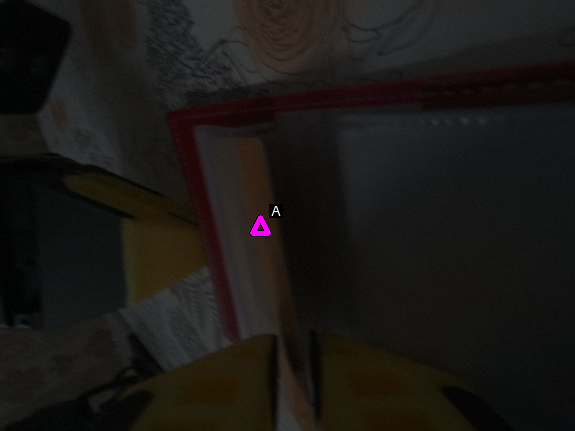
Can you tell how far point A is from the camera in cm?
The camera sees point A at a depth of 8.4 cm.
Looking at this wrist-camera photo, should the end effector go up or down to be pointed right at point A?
For the fingers to point right at point A, the wrist-cam view says move up.
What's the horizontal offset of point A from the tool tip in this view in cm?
With respect to the gripper tips, the lateral displacement of point A is 0.8 cm left.
